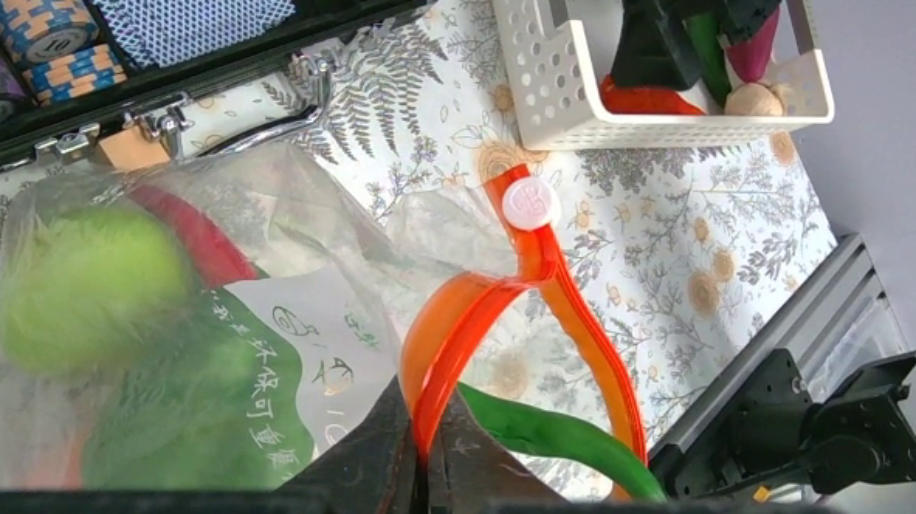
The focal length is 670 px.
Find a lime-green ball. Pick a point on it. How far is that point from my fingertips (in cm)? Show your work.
Where the fingertips would meet: at (422, 385), depth: about 14.9 cm
Lime-green ball: at (98, 282), depth: about 25.9 cm
Forward = object depth - fingertip depth = 25.9 - 14.9 = 11.0 cm
Right of the fingertips: about -12.8 cm
Down from the fingertips: about -2.6 cm
Straight-line distance = sqrt(forward^2 + right^2 + down^2) = sqrt(11.0^2 + (-12.8)^2 + (-2.6)^2) = 17.1 cm
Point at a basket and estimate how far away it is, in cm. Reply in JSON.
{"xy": [558, 65], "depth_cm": 41.7}
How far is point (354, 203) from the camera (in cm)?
39.5
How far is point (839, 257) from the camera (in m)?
0.684
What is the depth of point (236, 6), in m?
0.348
